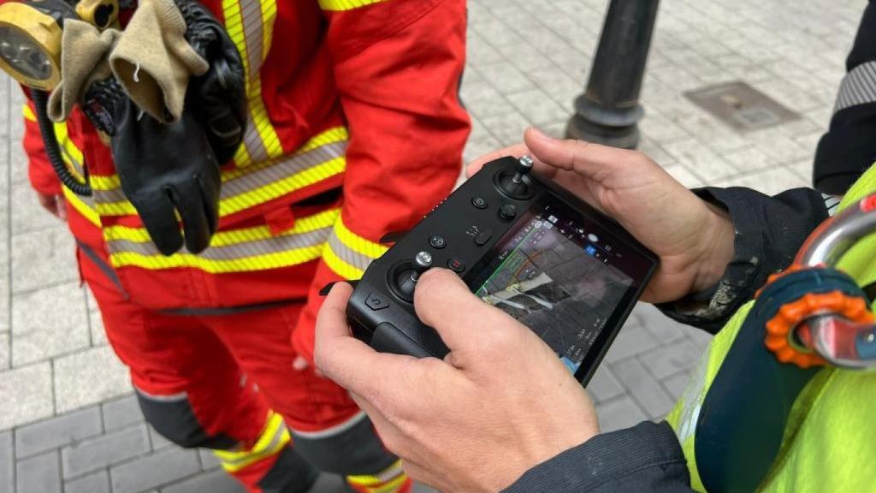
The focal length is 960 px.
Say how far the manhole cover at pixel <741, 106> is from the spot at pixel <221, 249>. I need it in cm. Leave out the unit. 214.1
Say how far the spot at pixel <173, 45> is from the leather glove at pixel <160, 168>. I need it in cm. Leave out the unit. 12.7
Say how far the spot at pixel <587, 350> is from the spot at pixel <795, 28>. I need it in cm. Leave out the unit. 301.2
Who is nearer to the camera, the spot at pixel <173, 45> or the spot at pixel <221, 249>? spot at pixel <173, 45>
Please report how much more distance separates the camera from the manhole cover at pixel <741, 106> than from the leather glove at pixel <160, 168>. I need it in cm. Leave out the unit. 192.1
